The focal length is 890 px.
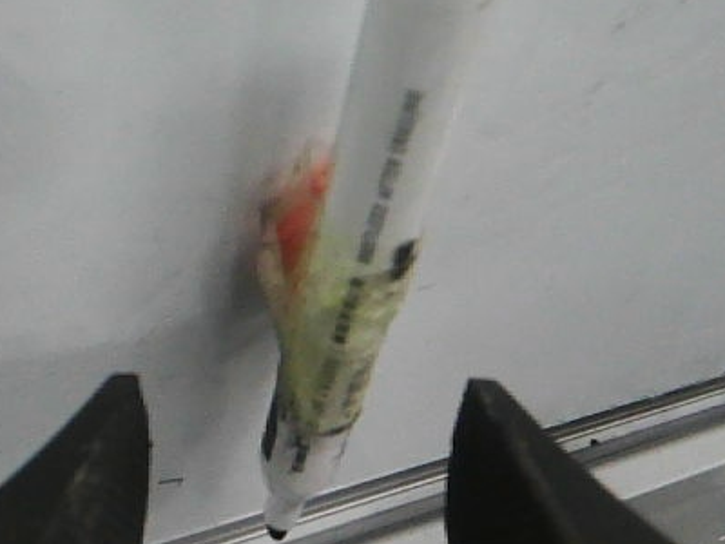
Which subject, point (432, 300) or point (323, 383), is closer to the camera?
point (323, 383)

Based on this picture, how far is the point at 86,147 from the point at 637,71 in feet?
0.323

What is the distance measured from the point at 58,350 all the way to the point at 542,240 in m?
0.098

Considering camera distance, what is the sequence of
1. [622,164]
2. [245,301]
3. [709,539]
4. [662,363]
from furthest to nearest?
[709,539]
[662,363]
[622,164]
[245,301]

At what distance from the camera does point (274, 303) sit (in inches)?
5.79

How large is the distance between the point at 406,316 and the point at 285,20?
0.081 meters

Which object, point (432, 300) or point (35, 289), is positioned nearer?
point (35, 289)

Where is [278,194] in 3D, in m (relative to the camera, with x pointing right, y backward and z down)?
(-0.014, -0.144, -0.012)

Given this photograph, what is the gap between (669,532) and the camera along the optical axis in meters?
0.393

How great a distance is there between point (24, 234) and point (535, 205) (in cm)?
9.7

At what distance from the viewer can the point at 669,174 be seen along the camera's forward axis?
0.191m

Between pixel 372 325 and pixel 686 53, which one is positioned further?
pixel 686 53

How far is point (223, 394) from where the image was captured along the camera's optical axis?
0.177m

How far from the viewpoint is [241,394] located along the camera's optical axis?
180 millimetres

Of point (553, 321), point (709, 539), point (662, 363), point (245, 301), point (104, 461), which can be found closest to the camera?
point (104, 461)

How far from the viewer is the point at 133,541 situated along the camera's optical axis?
10.3 cm

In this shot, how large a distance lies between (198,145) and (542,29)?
0.059 meters

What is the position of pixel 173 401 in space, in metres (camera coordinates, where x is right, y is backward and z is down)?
(-0.036, -0.172, 0.025)

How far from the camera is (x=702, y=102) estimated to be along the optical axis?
178 mm

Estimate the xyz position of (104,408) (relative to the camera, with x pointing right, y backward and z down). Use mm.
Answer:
(-28, -99, 15)

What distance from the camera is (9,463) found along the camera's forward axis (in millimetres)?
163

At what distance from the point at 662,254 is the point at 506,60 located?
0.289ft

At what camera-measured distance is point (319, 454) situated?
156mm
